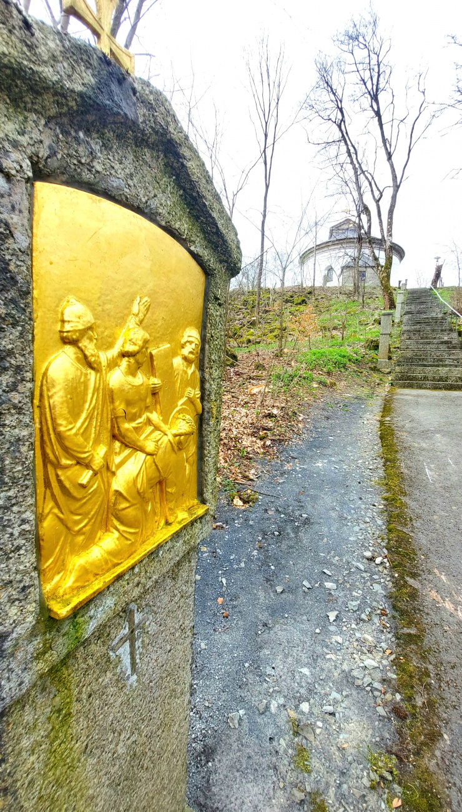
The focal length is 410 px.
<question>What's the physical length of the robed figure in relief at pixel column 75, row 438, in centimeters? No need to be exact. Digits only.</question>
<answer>43</answer>
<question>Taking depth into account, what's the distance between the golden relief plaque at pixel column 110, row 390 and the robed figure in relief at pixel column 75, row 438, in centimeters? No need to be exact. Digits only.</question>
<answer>10</answer>
